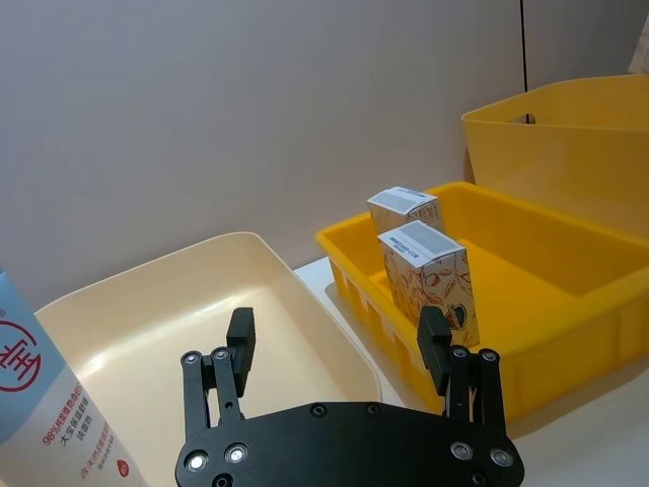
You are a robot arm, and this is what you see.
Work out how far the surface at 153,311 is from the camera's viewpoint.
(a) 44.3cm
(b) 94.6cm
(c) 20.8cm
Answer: a
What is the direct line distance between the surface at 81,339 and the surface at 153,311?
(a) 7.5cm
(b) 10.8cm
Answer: a
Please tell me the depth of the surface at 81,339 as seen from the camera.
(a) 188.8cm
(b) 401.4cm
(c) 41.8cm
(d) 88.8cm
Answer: c
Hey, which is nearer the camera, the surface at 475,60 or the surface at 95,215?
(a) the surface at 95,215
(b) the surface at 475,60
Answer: a
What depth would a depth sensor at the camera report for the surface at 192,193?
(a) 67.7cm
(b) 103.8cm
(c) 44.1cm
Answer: c
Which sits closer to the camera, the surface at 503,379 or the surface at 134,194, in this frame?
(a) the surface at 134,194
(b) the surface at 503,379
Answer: b
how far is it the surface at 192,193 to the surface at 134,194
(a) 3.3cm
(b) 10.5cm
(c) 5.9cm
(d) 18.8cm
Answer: c
